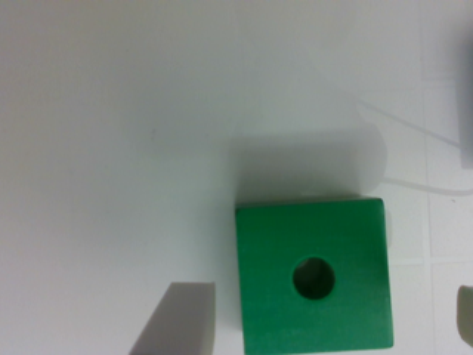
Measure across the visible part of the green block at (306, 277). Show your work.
Actual size ≈ 5.8 cm
Edges: (241, 282), (387, 272)
Apparent size = sqrt((387 - 241)^2 + (282 - 272)^2) = 146 px
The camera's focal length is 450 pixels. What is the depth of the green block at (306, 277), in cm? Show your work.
Depth = focal length * actual size / apparent size = 450 * 5.8 / 146 = 17.9 cm
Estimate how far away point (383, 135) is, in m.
0.210
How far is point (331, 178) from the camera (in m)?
0.210
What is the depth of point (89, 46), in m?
0.209
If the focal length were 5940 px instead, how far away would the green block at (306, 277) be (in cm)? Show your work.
Depth = focal length * actual size / apparent size = 5940 * 5.8 / 146 = 236.0 cm
